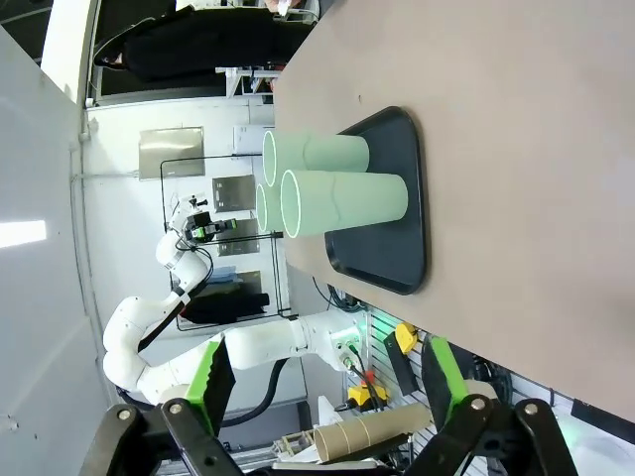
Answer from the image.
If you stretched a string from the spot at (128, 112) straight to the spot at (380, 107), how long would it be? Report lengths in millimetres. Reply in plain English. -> My estimate is 4119 mm.
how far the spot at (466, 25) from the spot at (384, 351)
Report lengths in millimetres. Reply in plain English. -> Around 768 mm.
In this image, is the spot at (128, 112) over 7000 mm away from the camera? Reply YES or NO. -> NO.
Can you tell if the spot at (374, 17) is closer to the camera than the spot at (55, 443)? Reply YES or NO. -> YES.
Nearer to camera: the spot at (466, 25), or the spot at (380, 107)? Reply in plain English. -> The closer one is the spot at (466, 25).
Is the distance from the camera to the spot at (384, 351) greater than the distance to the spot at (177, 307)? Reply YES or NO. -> NO.
